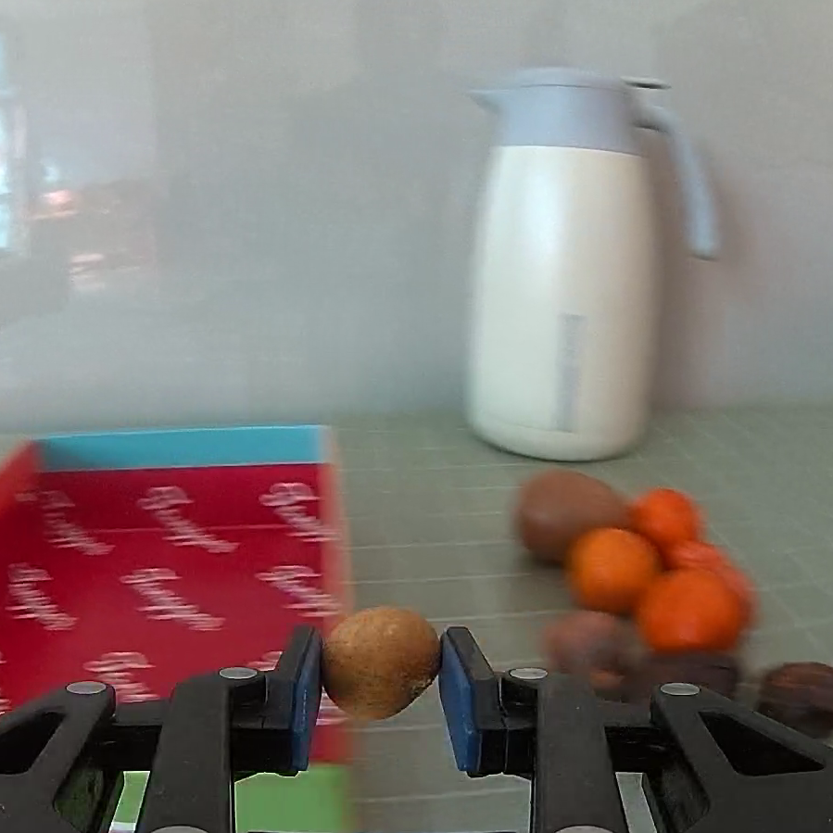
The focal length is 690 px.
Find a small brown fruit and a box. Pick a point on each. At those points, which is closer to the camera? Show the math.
Small brown fruit: at (380, 658), depth ≈ 12.4 cm
Box: at (138, 562), depth ≈ 33.5 cm
Comparison: 12.4 < 33.5
Closer to the camera: small brown fruit
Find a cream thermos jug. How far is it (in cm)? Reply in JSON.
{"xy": [565, 282], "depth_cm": 41.4}
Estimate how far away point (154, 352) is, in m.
0.549
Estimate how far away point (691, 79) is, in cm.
47.5
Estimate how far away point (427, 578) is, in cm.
33.0
